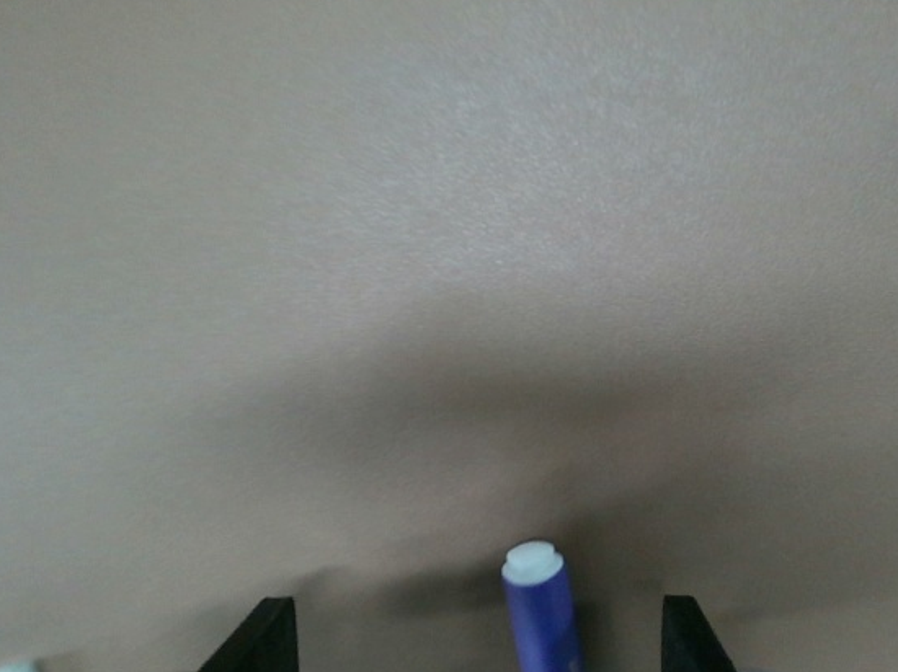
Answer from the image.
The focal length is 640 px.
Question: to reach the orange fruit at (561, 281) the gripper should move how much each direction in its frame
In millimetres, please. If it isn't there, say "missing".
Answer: missing

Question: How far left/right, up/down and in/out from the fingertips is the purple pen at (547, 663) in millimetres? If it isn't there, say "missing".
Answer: 17 millimeters right, 5 millimeters down, 16 millimeters back

